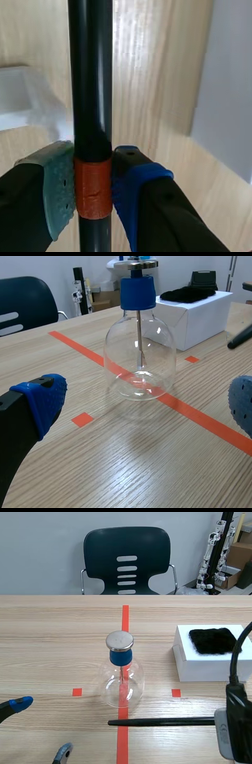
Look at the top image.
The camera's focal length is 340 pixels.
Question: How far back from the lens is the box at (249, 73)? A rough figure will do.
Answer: Approx. 0.23 metres.

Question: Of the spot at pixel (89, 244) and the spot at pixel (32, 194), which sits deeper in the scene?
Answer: The spot at pixel (89, 244).

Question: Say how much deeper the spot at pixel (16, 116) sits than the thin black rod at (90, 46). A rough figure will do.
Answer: Approx. 0.11 metres.

